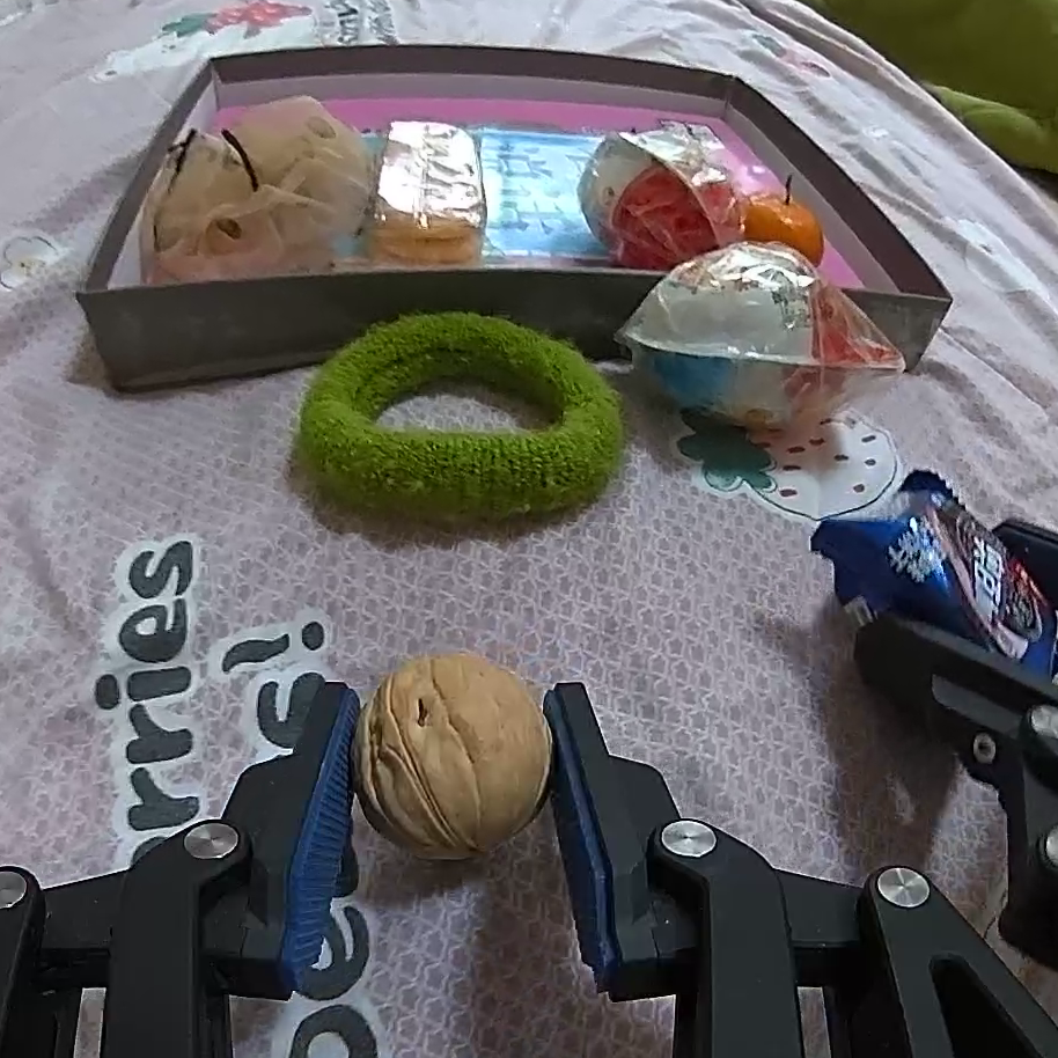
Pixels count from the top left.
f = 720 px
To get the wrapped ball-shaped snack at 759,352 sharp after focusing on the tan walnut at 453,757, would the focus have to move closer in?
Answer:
No.
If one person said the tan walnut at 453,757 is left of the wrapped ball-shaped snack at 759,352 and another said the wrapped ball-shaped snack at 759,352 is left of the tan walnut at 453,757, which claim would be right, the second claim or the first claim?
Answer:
The first claim.
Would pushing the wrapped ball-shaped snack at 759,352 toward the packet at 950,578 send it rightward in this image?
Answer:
Yes.
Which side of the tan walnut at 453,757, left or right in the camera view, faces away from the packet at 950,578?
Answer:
Left.
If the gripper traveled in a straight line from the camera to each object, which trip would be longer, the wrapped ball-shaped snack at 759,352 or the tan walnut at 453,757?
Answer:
The wrapped ball-shaped snack.
